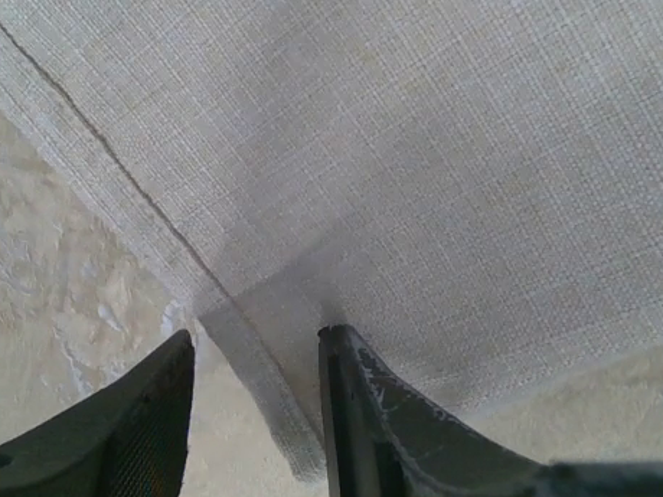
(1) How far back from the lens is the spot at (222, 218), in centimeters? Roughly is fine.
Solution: Roughly 14 cm from the viewpoint.
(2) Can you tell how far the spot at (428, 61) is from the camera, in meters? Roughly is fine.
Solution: It's 0.12 m away.
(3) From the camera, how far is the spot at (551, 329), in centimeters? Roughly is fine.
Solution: It's roughly 14 cm from the lens.
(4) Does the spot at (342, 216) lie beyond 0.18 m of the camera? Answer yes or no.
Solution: no
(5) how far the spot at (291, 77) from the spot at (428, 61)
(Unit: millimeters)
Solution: It's about 28 mm.
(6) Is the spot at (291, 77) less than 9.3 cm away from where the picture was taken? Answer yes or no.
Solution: no
